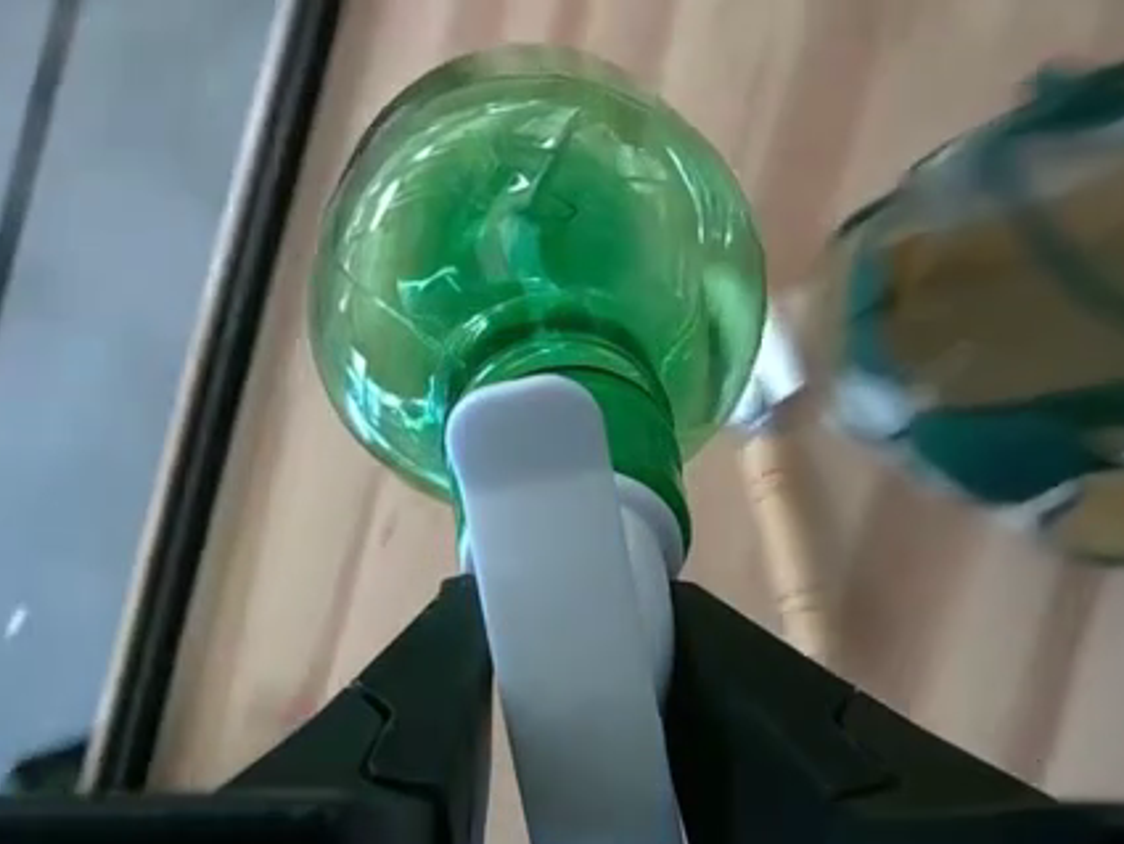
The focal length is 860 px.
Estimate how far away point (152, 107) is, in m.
1.83
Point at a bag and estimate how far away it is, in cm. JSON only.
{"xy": [1077, 308], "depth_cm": 21.8}
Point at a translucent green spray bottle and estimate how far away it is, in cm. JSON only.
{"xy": [535, 289], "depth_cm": 12.6}
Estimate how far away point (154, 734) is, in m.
0.48
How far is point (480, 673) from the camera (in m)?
0.08
